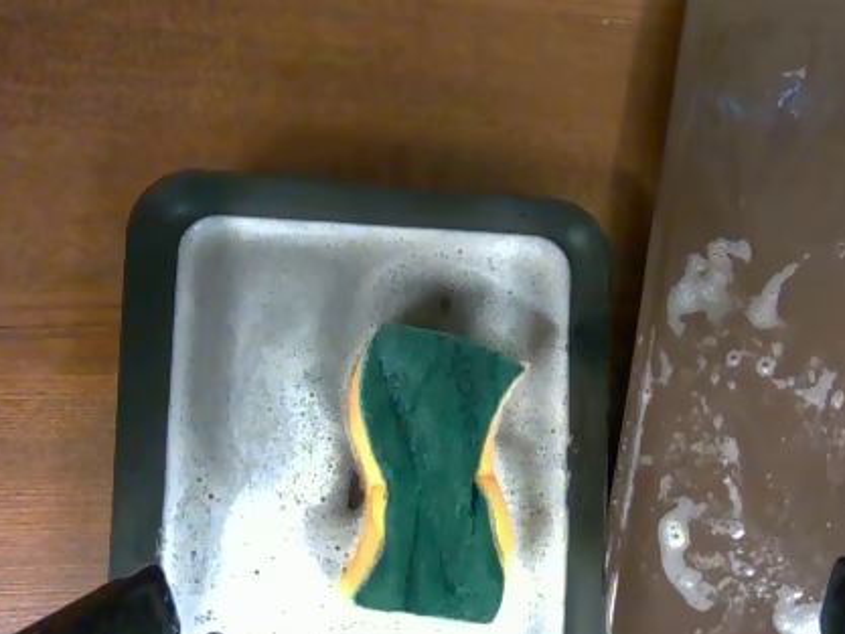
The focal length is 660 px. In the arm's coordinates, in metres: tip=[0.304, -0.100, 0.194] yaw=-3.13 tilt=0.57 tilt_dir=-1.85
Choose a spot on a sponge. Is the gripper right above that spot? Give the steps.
Sponge: pixel (432, 383)
Going straight down, the gripper lands at: (426, 484)
Offset right in the picture ≈ 0.002 m
Offset up in the picture ≈ 0.041 m
Picture right, in the arm's axes = (cos(yaw), sin(yaw)) = (cos(-3.13), sin(-3.13)) = (-1.000, -0.012)
Picture up, in the arm's axes = (-sin(yaw), cos(yaw)) = (0.012, -1.000)
Move = offset right · picture right + offset up · picture up = 0.002 · (-1.000, -0.012) + 0.041 · (0.012, -1.000) = (-0.002, -0.041) m
Target = tip + move = (0.304, -0.100) + (-0.002, -0.041) = (0.302, -0.141) m
Distance to move = √((-0.002)² + (-0.041)²) = 0.041 m
Lined up (within 0.02 m)? 0.041 ≥ 0.02, so no
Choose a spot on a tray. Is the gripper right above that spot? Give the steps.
Tray: pixel (274, 264)
Going straight down, the gripper lands at: (426, 484)
Offset right in the picture ≈ -0.066 m
Offset up in the picture ≈ 0.094 m
Picture right, in the arm's axes = (cos(yaw), sin(yaw)) = (cos(-3.13), sin(-3.13)) = (-1.000, -0.012)
Picture up, in the arm's axes = (-sin(yaw), cos(yaw)) = (0.012, -1.000)
Move = offset right · picture right + offset up · picture up = -0.066 · (-1.000, -0.012) + 0.094 · (0.012, -1.000) = (0.067, -0.093) m
Target = tip + move = (0.304, -0.100) + (0.067, -0.093) = (0.371, -0.193) m
Distance to move = √(0.067² + (-0.093)²) = 0.115 m
Lined up (within 0.02 m)? 0.115 ≥ 0.02, so no
